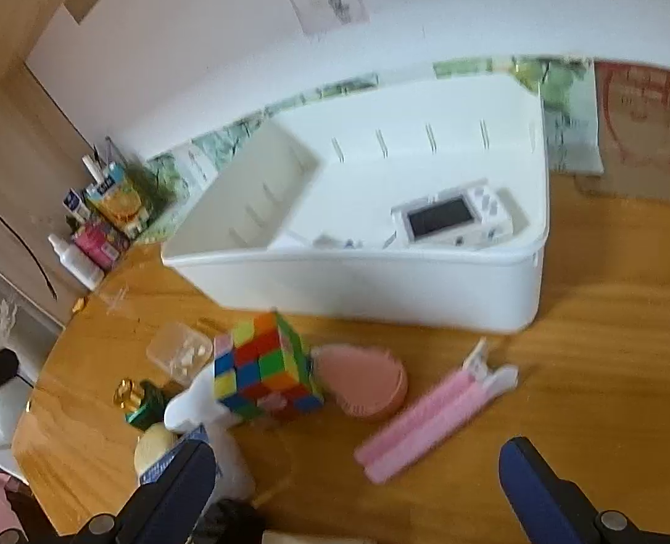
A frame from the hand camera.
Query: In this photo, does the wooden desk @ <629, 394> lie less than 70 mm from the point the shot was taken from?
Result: No.
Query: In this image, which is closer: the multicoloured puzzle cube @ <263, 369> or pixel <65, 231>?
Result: Should be the multicoloured puzzle cube @ <263, 369>.
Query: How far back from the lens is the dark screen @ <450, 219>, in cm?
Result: Roughly 28.4 cm from the viewpoint.
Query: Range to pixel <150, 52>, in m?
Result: 0.414 m, roughly.
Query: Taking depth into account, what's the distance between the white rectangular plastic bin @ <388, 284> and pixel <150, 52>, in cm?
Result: Approximately 46.4 cm.
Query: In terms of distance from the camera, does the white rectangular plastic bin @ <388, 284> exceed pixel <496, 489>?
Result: Yes.
